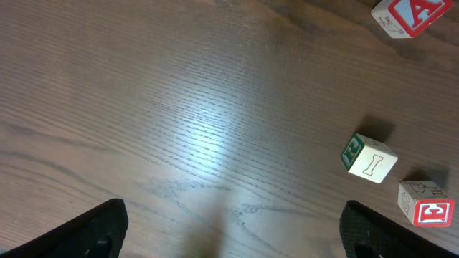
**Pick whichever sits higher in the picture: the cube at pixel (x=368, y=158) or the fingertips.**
the cube at pixel (x=368, y=158)

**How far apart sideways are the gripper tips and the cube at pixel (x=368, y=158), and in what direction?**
119 mm to the right

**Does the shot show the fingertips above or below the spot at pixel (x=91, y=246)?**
above

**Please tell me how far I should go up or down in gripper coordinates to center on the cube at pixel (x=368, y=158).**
38 mm down

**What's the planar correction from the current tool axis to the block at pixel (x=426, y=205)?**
175 mm to the right, then 80 mm down

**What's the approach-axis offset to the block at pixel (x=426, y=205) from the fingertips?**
about 85 mm

